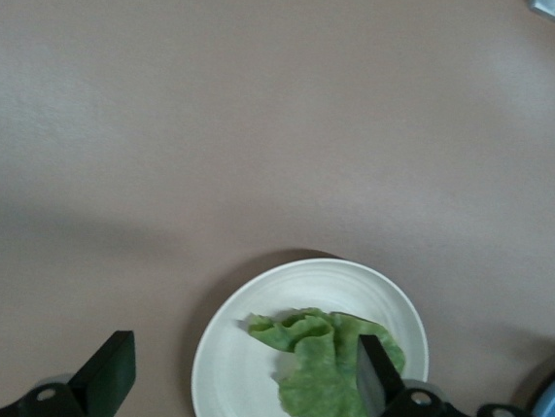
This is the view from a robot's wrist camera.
Range to point 456,104?
Answer:
0.330 metres or so.
Estimate how far from the lens point 494,18 is.
Answer:
Roughly 0.328 metres.
Length of the straight line joining point 314,263 and point 170,256?
Answer:
About 0.115 metres apart.
Q: distance between point 494,18 and point 60,18?
Answer:
Just about 0.351 metres.
How far away does point 170,256 sit from the point where this was shot?
Answer:
Looks like 0.298 metres.
Could you tell me how far apart point 356,119 and point 501,190 really are?
Answer:
Roughly 0.154 metres.
i need the depth for point 314,263
Answer:
Looks like 0.301 metres.
